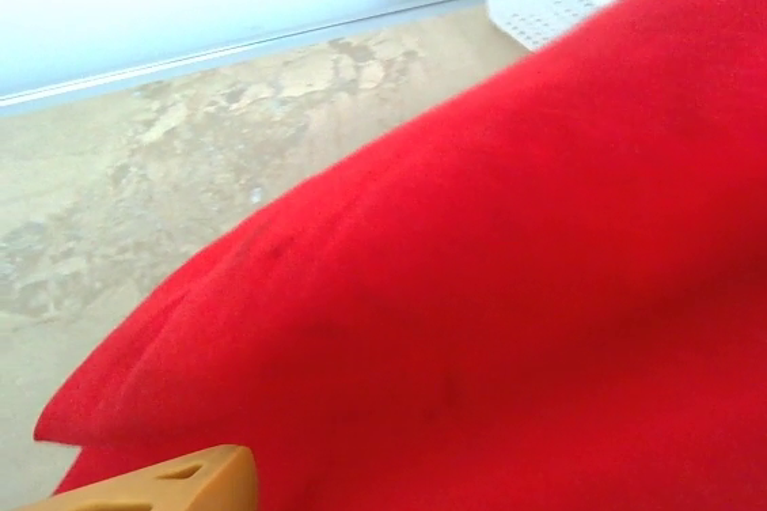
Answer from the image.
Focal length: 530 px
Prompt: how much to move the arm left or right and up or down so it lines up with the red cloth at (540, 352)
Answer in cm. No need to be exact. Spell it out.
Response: two centimetres to the right; one centimetre up

